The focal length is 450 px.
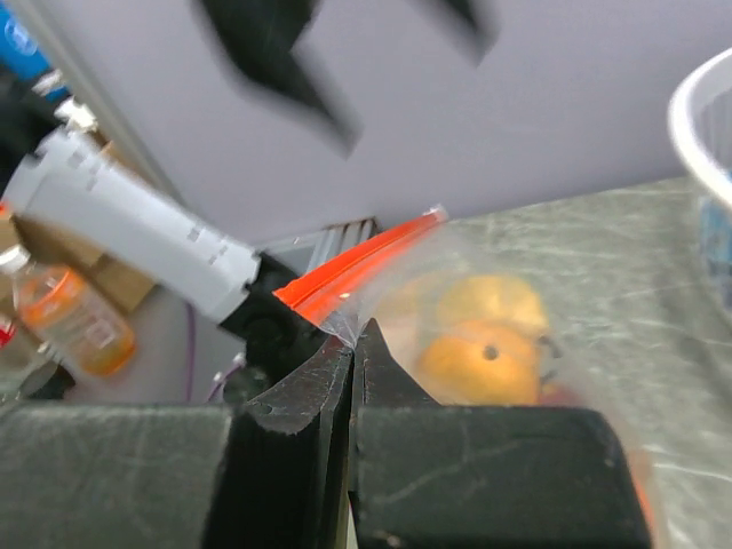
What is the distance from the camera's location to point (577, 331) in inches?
17.55

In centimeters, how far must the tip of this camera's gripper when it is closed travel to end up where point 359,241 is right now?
55.0

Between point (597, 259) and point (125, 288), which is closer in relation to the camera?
point (597, 259)

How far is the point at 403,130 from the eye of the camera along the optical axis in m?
0.62

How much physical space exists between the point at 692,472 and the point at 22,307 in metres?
0.73

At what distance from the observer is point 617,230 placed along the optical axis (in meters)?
0.53

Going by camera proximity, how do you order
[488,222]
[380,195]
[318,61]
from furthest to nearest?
[380,195], [488,222], [318,61]

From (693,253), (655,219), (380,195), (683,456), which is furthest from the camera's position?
(380,195)

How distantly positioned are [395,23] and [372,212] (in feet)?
0.90

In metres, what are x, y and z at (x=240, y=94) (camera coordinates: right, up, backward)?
(-0.187, 0.249, -0.626)

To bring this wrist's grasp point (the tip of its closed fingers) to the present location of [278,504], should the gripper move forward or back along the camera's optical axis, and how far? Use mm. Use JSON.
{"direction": "back", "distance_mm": 102}

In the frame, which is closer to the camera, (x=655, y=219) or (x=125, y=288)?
(x=655, y=219)

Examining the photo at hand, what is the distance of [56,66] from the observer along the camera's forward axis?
625mm

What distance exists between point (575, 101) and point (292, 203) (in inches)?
17.14

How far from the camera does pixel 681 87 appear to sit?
1.358 feet

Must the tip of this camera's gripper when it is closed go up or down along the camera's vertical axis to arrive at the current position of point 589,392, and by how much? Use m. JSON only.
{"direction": "down", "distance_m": 0.087}

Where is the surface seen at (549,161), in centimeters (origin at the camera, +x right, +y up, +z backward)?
(23.9, 15.1, -61.2)

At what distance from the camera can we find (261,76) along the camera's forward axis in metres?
0.23

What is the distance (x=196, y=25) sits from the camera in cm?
57.8

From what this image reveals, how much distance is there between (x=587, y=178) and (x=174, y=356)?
627 mm

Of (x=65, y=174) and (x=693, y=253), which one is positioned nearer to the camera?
(x=65, y=174)

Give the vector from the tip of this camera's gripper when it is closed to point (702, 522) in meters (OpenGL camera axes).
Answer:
(0.227, -0.150, -0.152)

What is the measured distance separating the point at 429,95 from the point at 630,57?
236 mm

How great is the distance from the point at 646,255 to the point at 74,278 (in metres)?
0.71

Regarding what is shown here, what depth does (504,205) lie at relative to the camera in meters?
0.66

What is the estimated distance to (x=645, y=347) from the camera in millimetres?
408

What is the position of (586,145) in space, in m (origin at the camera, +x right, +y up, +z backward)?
(0.280, 0.167, -0.590)
